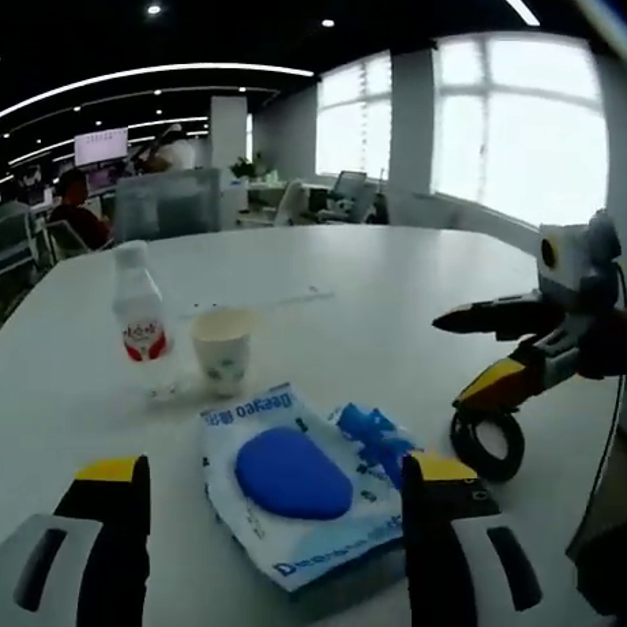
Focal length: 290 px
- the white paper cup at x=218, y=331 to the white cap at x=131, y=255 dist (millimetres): 125
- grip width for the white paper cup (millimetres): 59
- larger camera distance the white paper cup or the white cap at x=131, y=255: white paper cup
